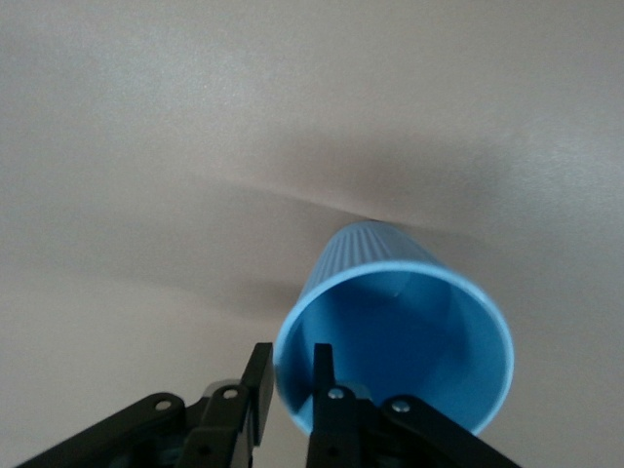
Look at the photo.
Of pixel [321, 261] and pixel [435, 136], the shallower in depth is pixel [321, 261].
The distance from the camera to pixel [18, 193] is 8 inches.
The straight-line distance between pixel [435, 136] and pixel [289, 60] is 3 inches.
Pixel [279, 88] has a depth from the camera of 8 inches.
Measured point to point, pixel [279, 88] and pixel [18, 193] are 6 inches apart.
Measured from the camera, pixel [332, 160] is 8 inches away.
Measured point to point, pixel [175, 90] and pixel [321, 261] are 5 inches apart.
